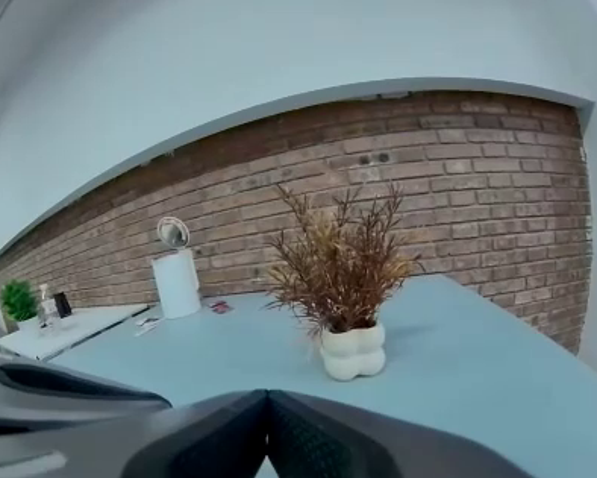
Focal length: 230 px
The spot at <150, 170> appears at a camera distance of nine hundred twenty-four millimetres.
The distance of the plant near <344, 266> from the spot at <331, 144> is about six hundred seventy-one millimetres.
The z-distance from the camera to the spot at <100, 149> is eight hundred twenty-one millimetres.
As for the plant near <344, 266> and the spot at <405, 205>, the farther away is the spot at <405, 205>.
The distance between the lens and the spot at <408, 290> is six hundred forty-four millimetres.
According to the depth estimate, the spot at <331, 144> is eight hundred twenty millimetres from the camera.
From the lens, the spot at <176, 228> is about seven hundred sixty-one millimetres away.
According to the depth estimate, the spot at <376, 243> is two hundred fifty-four millimetres from the camera.
